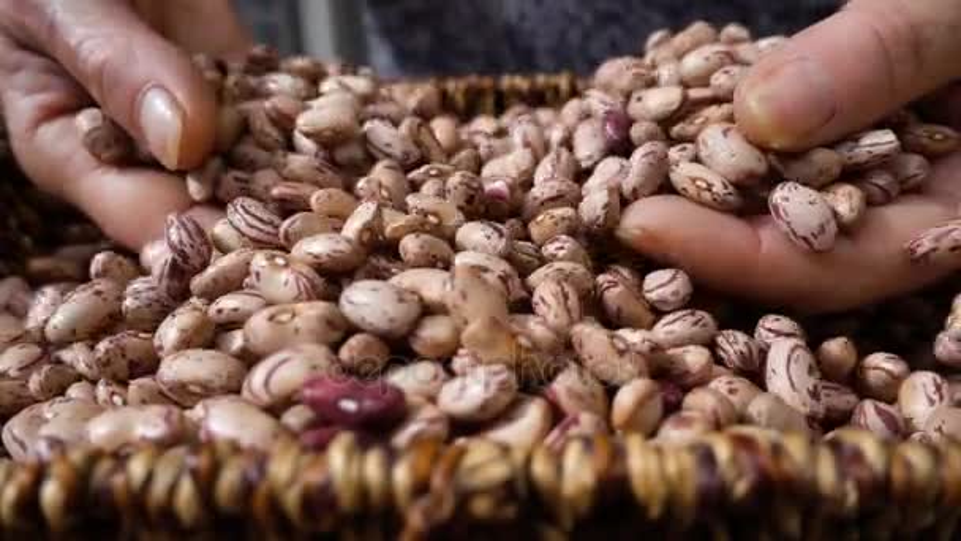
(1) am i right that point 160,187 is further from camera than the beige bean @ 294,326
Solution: Yes.
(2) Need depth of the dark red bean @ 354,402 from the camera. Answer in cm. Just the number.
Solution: 21.6
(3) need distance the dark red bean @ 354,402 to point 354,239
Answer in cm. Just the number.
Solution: 4.5
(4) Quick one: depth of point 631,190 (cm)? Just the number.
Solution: 27.4
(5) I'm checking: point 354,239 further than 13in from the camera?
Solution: No.
